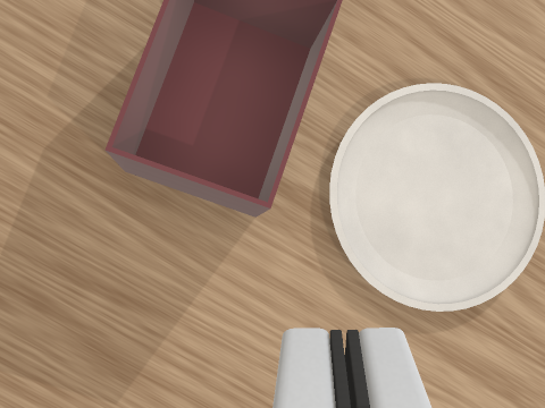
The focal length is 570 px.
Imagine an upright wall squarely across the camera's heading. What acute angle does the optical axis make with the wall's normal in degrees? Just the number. 81
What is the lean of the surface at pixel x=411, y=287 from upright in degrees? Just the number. 67
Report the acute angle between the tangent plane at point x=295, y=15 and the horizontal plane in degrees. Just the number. 90
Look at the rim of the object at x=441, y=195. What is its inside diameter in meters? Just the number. 0.146
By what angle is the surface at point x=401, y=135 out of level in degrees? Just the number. 0
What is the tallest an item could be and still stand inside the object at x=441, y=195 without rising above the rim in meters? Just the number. 0.009
